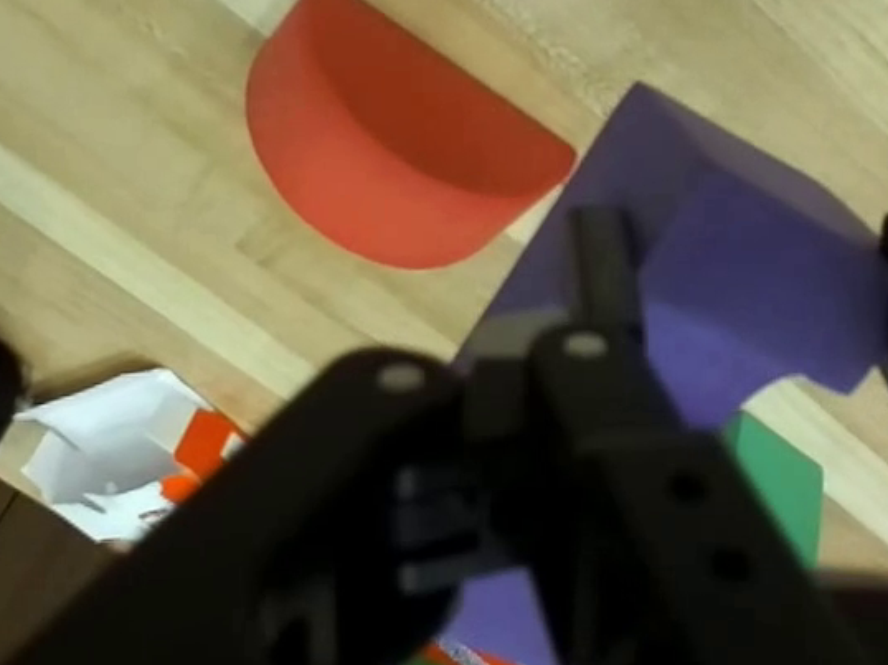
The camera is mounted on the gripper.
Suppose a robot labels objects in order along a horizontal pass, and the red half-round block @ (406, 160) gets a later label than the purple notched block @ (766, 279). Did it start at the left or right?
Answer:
right
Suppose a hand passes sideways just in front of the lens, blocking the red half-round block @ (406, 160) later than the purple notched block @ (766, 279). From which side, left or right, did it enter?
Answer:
right
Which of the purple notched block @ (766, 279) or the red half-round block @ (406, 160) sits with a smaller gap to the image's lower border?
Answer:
the purple notched block
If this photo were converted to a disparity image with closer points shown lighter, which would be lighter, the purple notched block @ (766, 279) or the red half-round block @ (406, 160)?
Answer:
the purple notched block
